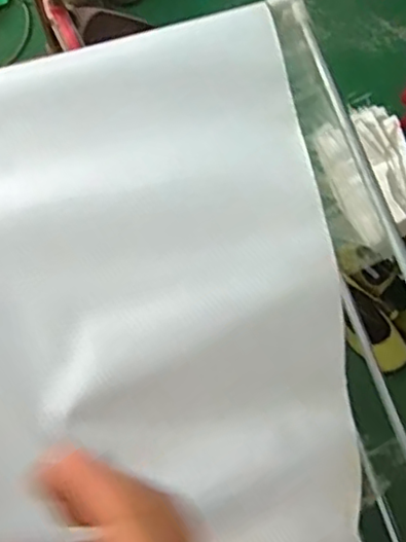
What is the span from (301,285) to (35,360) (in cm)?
20.2

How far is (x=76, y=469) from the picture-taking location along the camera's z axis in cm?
26.4

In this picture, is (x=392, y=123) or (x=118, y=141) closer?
(x=118, y=141)

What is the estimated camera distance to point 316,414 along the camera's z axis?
50.2 cm

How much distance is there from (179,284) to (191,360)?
56mm

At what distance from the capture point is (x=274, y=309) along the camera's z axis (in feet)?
1.602

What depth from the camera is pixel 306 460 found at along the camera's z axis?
1.647ft

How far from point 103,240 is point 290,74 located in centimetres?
20.5

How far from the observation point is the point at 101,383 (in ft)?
1.509

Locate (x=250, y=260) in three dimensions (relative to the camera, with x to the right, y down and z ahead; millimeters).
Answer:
(34, -9, 483)

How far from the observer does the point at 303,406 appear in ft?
1.643

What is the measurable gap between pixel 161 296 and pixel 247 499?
162 mm

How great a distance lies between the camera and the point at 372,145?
4.514ft

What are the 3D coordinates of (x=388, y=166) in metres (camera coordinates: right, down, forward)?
(0.378, -0.220, 1.368)

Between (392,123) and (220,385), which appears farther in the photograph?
(392,123)

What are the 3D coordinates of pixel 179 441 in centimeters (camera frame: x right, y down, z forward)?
(-1.9, 12.3, 47.6)

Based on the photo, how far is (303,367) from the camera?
495 millimetres

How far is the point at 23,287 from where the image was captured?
1.508 feet

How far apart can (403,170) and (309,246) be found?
948 millimetres

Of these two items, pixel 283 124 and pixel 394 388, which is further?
pixel 394 388
